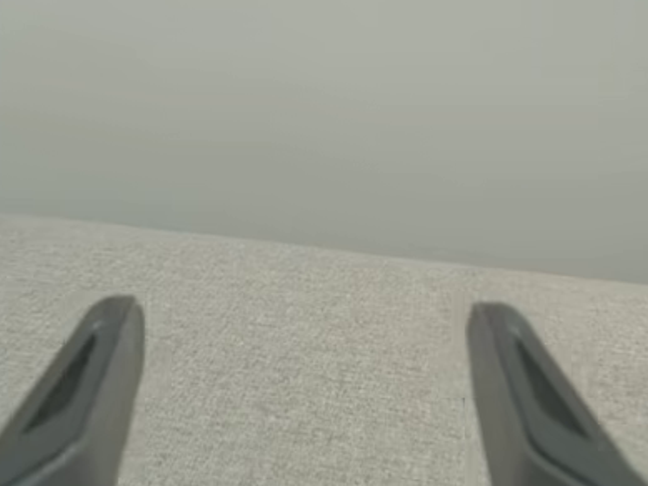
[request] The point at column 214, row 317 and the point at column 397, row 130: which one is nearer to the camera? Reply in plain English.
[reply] The point at column 214, row 317 is nearer.
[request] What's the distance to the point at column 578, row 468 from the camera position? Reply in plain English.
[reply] Roughly 8.0 centimetres from the viewpoint.
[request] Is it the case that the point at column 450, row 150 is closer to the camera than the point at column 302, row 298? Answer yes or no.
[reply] No
